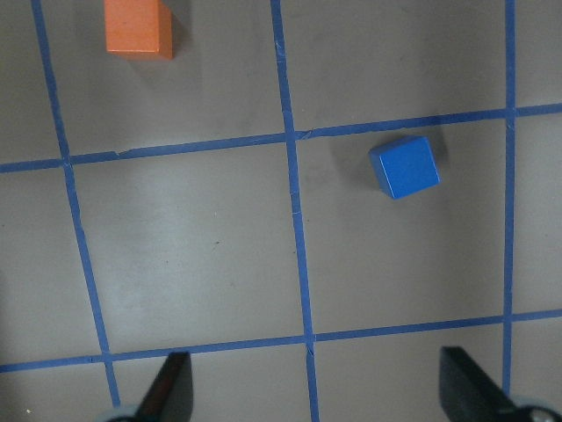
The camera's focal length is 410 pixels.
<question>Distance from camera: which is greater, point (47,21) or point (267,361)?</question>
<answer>point (267,361)</answer>
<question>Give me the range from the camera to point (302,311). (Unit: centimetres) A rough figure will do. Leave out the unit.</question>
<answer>48</answer>
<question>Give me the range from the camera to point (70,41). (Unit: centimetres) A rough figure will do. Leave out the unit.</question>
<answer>42</answer>
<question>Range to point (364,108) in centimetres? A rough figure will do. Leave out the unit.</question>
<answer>43</answer>
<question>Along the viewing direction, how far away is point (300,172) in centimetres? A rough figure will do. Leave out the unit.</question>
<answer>45</answer>
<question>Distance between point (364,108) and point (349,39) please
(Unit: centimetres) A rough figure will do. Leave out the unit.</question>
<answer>7</answer>
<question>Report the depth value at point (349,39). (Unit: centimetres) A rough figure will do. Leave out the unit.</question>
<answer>42</answer>
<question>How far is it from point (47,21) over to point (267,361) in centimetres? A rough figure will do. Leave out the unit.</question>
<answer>44</answer>
